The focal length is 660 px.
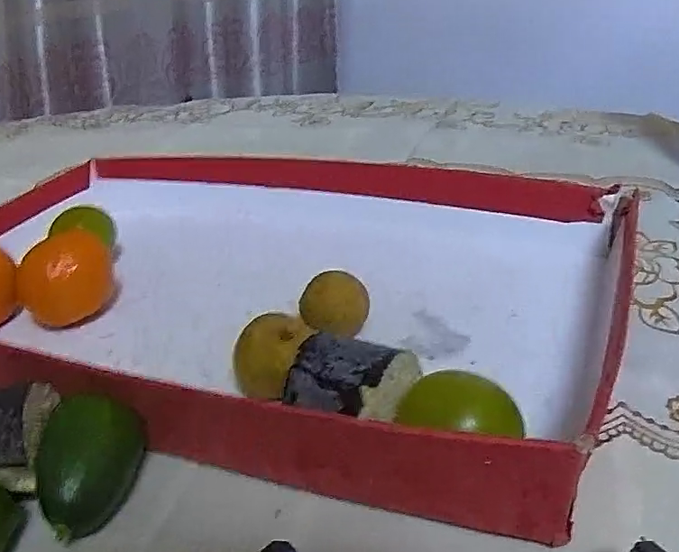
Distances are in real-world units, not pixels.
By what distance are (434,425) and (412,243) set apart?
6.62 inches

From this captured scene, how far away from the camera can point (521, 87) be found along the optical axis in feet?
3.79

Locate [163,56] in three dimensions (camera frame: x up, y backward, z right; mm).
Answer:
(390, -1121, -316)

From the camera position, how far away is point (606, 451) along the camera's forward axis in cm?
18.8

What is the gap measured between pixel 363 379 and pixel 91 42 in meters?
1.03

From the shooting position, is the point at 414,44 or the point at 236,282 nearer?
the point at 236,282

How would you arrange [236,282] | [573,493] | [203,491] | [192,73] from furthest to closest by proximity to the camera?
1. [192,73]
2. [236,282]
3. [203,491]
4. [573,493]

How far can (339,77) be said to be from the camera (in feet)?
4.62

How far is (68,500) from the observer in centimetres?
16.3

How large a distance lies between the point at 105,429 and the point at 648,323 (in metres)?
0.21

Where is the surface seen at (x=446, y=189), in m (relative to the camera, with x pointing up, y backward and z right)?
(0.042, -0.323, 0.051)

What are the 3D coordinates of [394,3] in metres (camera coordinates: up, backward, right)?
(0.542, -1.259, 0.089)

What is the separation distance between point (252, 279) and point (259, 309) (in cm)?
2.8

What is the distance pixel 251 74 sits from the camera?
4.299 feet

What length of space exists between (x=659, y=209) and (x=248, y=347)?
0.916 ft

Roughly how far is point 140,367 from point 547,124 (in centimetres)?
44.5

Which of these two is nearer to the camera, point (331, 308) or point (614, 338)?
point (614, 338)

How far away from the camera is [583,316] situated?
0.26 metres

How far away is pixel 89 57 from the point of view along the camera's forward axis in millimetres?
1028

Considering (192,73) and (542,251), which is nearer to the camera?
(542,251)

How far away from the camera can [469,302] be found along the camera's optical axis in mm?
272

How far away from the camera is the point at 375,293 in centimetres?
28.3

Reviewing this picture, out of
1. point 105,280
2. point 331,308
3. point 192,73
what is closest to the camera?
point 331,308
